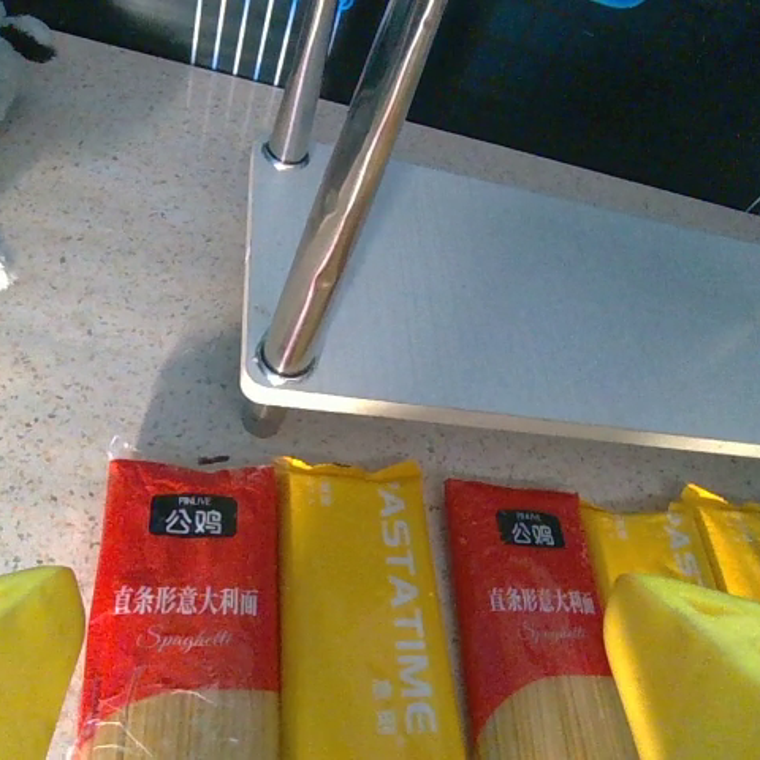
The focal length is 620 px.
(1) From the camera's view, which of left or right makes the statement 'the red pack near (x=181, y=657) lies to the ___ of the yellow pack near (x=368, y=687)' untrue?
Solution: right
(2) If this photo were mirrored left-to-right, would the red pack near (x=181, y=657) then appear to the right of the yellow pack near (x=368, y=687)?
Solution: yes
